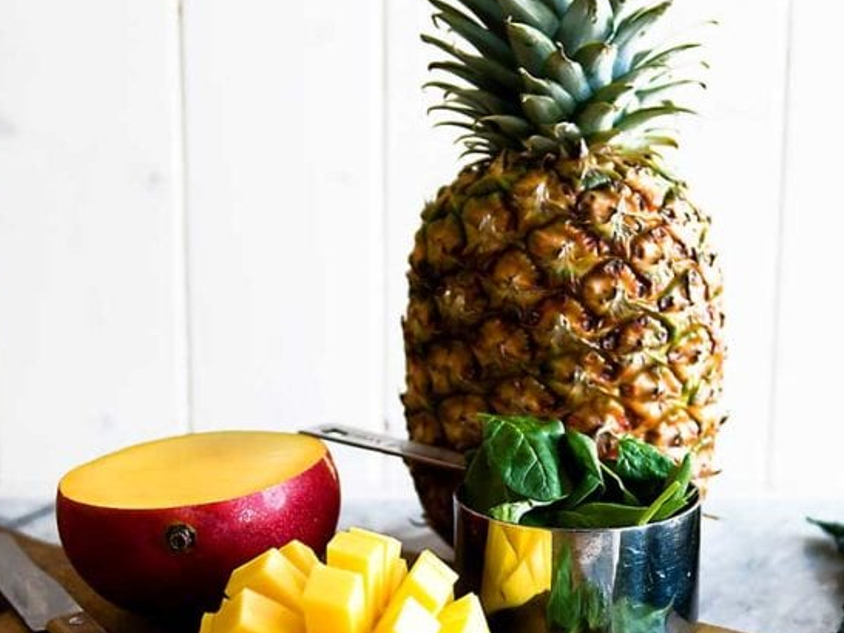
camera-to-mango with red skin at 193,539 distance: 0.837 m
